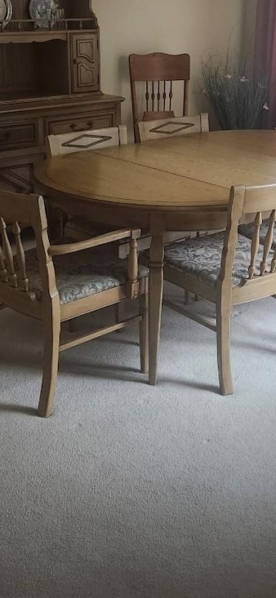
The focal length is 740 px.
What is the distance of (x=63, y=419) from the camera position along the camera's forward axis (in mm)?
2721

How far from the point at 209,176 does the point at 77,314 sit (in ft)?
2.67

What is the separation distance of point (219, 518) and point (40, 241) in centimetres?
103

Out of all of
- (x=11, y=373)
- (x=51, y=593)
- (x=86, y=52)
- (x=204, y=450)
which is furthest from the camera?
(x=86, y=52)

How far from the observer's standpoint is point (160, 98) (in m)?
5.39

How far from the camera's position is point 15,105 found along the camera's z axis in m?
4.14

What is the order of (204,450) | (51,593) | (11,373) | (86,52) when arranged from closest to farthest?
(51,593), (204,450), (11,373), (86,52)

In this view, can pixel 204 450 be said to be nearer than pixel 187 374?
Yes

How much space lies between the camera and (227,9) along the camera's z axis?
5748mm

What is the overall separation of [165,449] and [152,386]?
1.35 ft

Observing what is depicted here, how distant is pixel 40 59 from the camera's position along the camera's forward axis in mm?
4701

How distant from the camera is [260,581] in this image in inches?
80.6

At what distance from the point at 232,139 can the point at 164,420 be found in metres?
1.66

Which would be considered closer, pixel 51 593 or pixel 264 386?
pixel 51 593

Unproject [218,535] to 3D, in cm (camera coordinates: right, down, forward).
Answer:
(23, 66, 220)

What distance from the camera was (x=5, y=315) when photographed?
11.6ft

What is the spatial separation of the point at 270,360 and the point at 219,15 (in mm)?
3578

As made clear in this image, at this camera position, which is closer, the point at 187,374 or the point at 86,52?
the point at 187,374

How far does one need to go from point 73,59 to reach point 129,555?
3211 millimetres

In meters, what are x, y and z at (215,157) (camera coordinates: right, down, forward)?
(0.36, -0.64, 3.33)

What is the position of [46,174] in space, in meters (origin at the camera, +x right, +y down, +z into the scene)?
(-0.37, -0.51, 3.00)

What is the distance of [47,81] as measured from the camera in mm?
4711

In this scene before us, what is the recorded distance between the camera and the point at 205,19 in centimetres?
562
